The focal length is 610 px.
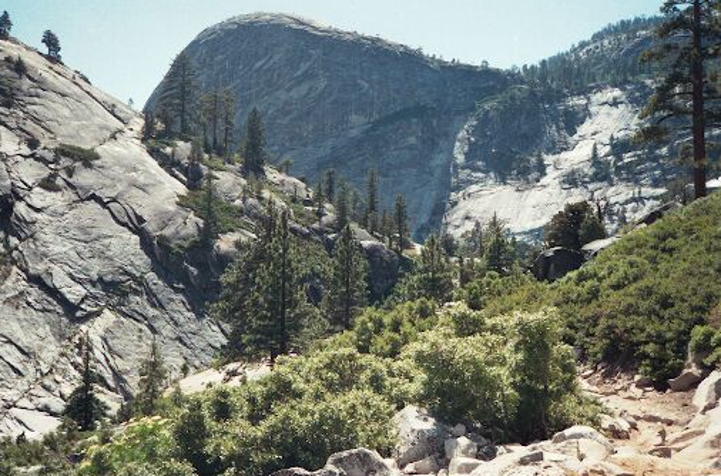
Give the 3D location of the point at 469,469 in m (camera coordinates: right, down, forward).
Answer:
(2.01, 4.27, 11.22)

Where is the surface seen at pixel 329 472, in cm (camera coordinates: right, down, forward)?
(-59, 451, 1167)

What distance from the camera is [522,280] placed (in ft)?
118

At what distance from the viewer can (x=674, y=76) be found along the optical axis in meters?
32.1

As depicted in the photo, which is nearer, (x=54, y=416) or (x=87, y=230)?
(x=54, y=416)

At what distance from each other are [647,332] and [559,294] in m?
7.12

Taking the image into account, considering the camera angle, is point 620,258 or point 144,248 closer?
point 620,258

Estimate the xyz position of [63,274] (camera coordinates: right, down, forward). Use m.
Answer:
(-31.72, 3.88, 64.78)

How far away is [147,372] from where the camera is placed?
48.2 metres

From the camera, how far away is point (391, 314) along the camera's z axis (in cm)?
3546

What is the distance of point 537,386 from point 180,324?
60.4m

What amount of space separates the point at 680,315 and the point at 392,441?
11179 mm

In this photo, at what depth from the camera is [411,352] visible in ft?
51.2

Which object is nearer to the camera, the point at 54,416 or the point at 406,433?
the point at 406,433

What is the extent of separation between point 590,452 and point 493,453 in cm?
220

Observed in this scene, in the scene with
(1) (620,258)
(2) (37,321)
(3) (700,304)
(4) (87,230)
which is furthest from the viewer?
(4) (87,230)

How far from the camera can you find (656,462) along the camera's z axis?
35.0ft

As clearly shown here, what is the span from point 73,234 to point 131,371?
71.8 feet

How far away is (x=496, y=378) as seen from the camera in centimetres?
1375

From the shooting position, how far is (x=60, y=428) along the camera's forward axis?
41007mm

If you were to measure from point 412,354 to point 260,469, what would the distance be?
4.72m

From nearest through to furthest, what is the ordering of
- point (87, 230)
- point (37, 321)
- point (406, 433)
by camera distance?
point (406, 433), point (37, 321), point (87, 230)

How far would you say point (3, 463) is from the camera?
35897mm
